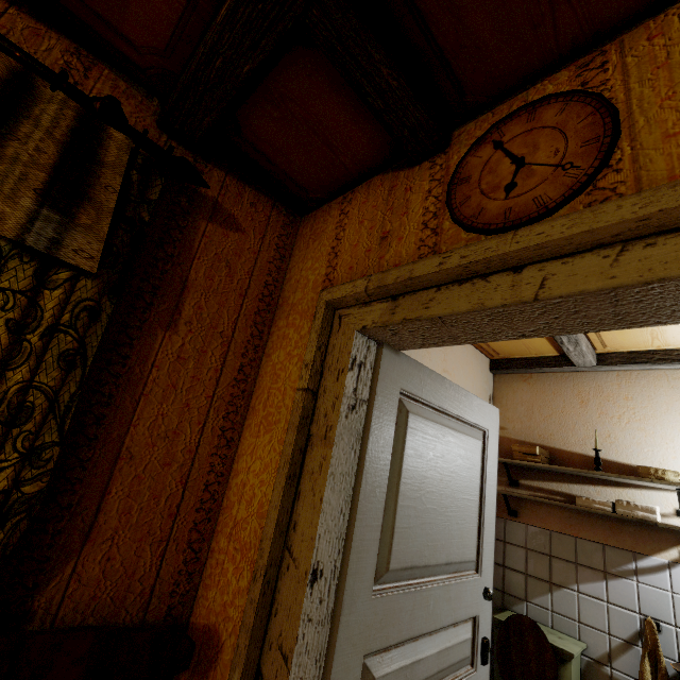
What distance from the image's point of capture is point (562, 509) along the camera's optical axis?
9.04 ft

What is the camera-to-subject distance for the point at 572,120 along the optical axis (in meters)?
0.92

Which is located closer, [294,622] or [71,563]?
[294,622]

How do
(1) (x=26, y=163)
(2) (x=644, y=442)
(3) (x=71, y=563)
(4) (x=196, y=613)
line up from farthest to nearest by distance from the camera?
(2) (x=644, y=442), (4) (x=196, y=613), (3) (x=71, y=563), (1) (x=26, y=163)

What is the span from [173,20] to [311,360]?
123 cm

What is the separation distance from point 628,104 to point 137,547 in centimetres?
197

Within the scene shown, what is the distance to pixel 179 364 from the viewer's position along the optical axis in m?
1.36

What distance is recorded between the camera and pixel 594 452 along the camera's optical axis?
9.01ft

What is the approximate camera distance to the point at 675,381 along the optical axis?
2.56m

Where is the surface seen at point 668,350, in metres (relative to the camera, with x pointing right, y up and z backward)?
(2.49, -0.08, -2.57)

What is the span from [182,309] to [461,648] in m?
1.84

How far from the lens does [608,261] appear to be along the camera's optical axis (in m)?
0.73

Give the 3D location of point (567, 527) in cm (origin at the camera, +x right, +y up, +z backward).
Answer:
(180, -148, -269)

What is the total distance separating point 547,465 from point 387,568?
81.3 inches

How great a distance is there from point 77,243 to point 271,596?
120cm

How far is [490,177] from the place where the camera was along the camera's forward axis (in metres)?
1.05

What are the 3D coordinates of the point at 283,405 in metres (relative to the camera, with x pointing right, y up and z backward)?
(-0.23, -0.27, -1.38)

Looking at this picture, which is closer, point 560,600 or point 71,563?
point 71,563

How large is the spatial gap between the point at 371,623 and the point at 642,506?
2.24m

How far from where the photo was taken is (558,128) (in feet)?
3.10

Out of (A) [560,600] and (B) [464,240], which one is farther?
(A) [560,600]

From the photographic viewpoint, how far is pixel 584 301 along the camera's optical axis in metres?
0.77

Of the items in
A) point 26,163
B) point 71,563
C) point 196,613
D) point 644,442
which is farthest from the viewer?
point 644,442
